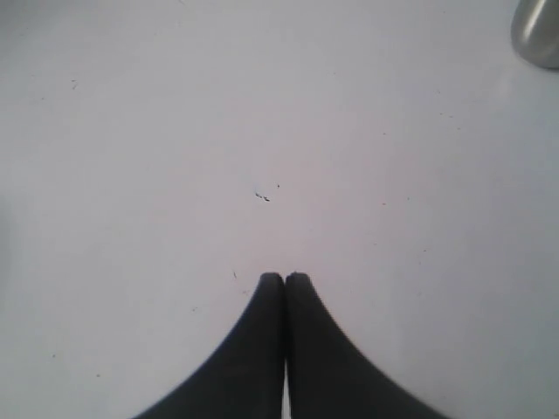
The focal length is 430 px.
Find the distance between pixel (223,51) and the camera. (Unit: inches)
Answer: 18.6 in.
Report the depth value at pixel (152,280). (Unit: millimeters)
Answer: 311 mm.
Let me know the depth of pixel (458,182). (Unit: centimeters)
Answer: 33.7 cm.
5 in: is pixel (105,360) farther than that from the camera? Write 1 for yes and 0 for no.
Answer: 1
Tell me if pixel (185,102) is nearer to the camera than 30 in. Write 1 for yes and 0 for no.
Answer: 1
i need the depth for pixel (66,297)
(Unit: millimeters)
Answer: 310 mm.
